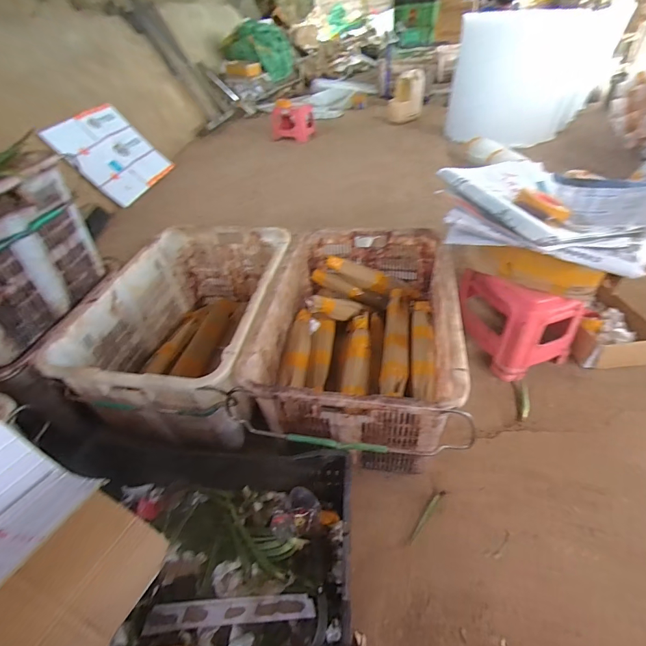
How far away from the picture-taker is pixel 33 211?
813 millimetres

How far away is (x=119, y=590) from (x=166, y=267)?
90.3cm

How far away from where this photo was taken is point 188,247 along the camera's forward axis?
1.283 meters

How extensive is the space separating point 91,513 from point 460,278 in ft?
3.610

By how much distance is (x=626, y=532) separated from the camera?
2.628 ft

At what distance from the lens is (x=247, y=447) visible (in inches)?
40.12

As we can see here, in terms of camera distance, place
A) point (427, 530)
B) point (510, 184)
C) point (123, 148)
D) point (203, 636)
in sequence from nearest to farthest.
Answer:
point (203, 636) → point (427, 530) → point (510, 184) → point (123, 148)

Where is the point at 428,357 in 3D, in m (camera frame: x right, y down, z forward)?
(0.291, 0.096, 1.003)

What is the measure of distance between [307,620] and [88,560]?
0.415 meters

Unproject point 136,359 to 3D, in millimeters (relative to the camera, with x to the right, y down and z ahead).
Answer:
(-560, 110, 1090)

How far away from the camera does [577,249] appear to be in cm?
78.5

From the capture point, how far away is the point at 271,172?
240.5 centimetres

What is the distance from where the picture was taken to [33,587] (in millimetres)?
497

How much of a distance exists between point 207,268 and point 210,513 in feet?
2.787

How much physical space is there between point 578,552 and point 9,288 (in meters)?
1.317

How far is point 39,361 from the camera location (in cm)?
79.3

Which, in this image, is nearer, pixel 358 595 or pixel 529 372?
pixel 358 595

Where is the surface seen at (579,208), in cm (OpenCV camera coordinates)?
(73.2, -32.8, 103.8)

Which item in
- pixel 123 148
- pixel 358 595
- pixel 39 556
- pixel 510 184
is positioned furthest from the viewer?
pixel 123 148

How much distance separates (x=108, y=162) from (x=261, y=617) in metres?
2.156

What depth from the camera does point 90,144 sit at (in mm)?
1964

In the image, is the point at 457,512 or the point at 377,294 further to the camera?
the point at 377,294

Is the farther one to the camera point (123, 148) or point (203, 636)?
point (123, 148)
